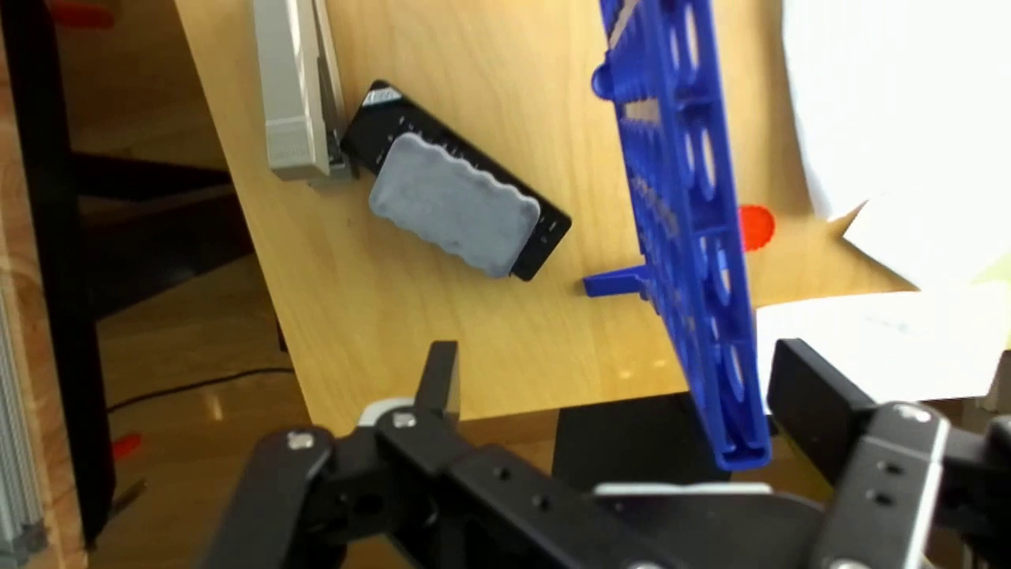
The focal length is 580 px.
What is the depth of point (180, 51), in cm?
110.8
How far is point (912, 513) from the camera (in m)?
0.081
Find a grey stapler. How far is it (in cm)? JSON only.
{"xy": [300, 80], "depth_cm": 35.1}
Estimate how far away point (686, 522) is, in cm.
8.8
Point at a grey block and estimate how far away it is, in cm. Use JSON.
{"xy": [444, 200], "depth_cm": 36.9}
